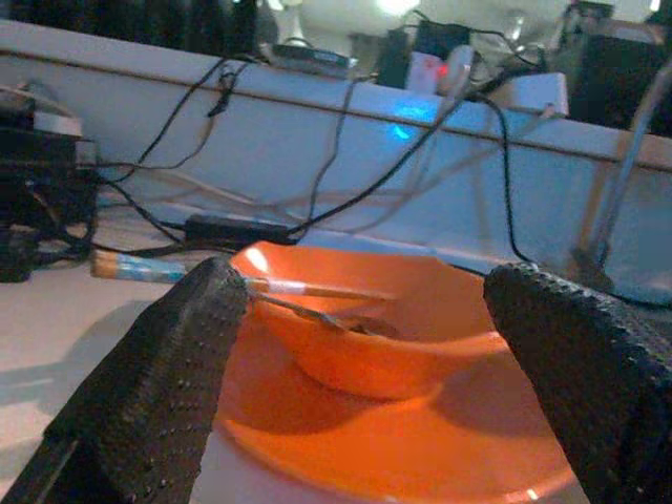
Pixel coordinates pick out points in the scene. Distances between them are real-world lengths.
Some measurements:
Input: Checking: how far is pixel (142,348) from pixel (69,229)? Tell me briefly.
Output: Best guess: 509 millimeters.
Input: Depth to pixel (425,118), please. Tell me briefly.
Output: Around 537 millimeters.
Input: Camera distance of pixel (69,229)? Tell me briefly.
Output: Around 487 millimeters.
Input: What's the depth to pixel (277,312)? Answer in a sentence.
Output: The camera is 193 millimeters from pixel (277,312).
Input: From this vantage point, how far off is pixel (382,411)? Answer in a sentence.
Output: It's about 229 millimeters away.
